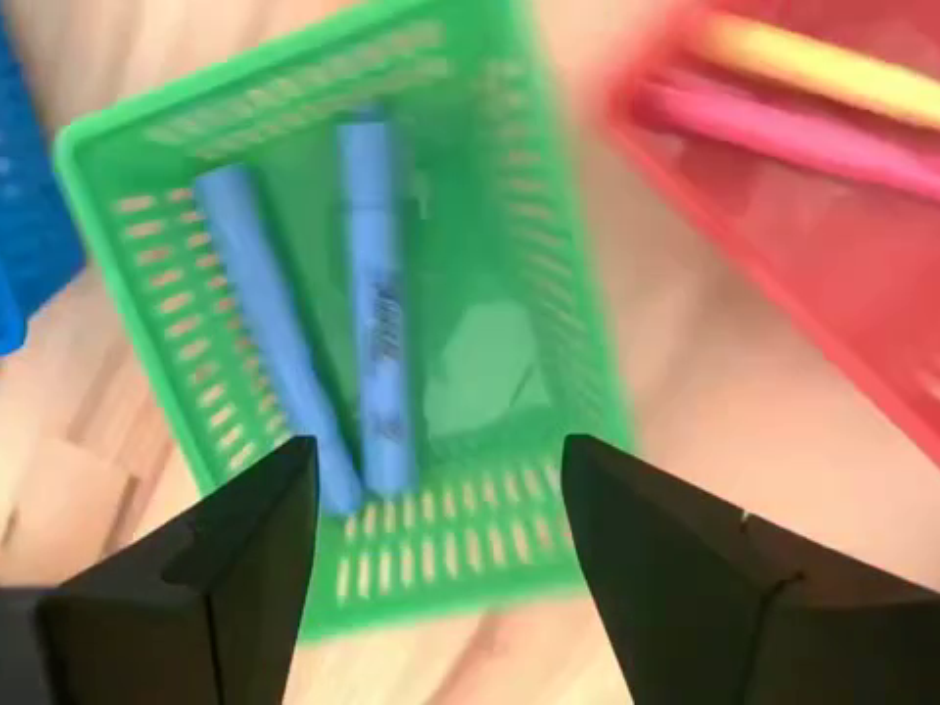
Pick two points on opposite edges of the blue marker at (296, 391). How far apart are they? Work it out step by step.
True span ≈ 11.5 cm
Endpoints: (217, 171), (341, 513)
Span in pixels = √((341 - 217)² + (513 - 171)²) = 364 px
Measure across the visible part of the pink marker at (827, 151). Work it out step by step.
True span ≈ 1.3 cm
Endpoints: (822, 170), (837, 120)
Span in pixels = √((837 - 822)² + (170 - 120)²) = 52 px
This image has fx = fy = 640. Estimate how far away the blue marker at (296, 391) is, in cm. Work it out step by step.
Depth = focal length × true span / span in pixels = 640 × 11.5 / 364 = 20.2 cm
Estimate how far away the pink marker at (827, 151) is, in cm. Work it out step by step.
Depth = focal length × true span / span in pixels = 640 × 1.3 / 52 = 16.0 cm
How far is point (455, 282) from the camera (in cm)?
20.4
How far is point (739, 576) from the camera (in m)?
0.062
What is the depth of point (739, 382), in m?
0.206
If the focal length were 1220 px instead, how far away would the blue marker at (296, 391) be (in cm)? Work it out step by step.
Depth = focal length × true span / span in pixels = 1220 × 11.5 / 364 = 38.5 cm
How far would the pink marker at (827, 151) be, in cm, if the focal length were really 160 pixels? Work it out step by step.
Depth = focal length × true span / span in pixels = 160 × 1.3 / 52 = 4.0 cm
